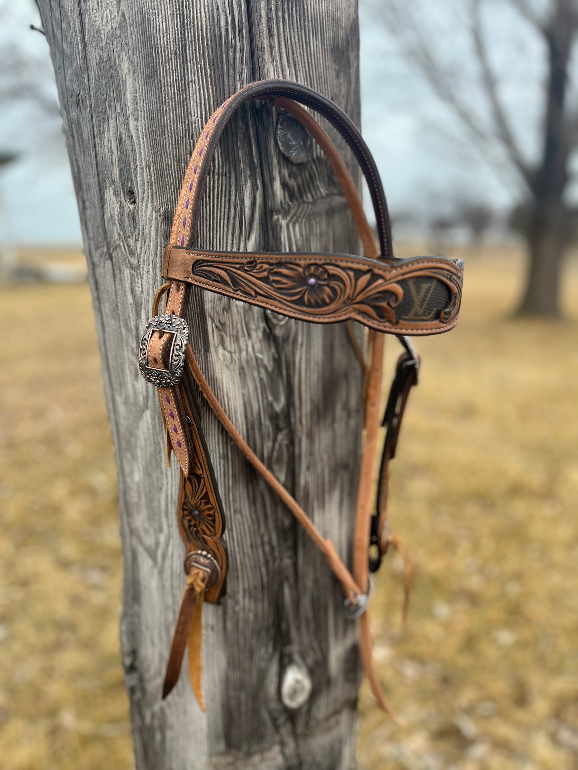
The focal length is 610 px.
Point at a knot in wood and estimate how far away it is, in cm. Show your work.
Position in the image: (294, 139)
Edges: (281, 115), (305, 162)
Size in pixels = √((305 - 281)² + (162 - 115)²) = 53 px
Actual size ≈ 5.3 cm
Distance from the camera = focal length · actual size / size in pixels = 610 · 5.3 / 53 = 61.0 cm
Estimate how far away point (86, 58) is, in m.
0.571
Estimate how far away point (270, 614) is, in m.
0.723
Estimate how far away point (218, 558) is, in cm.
62.8
